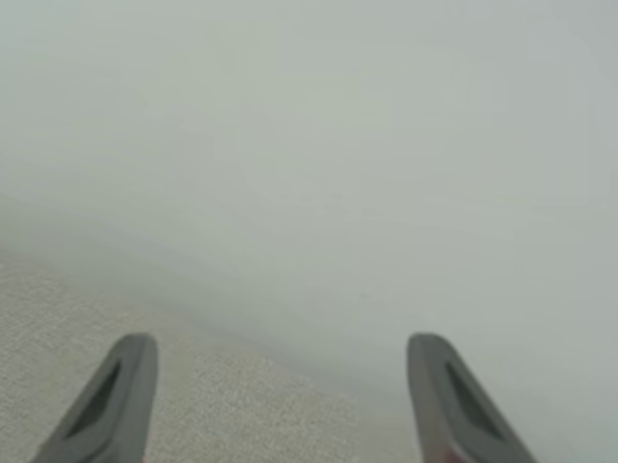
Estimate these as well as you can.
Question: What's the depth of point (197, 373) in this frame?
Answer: Point (197, 373) is at a depth of 361 mm.

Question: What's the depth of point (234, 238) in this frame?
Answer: Point (234, 238) is at a depth of 563 mm.

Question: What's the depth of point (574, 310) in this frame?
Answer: Point (574, 310) is at a depth of 479 mm.

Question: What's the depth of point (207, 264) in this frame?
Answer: Point (207, 264) is at a depth of 584 mm.

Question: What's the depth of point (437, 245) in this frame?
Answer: Point (437, 245) is at a depth of 499 mm.

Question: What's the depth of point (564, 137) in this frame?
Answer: Point (564, 137) is at a depth of 444 mm.

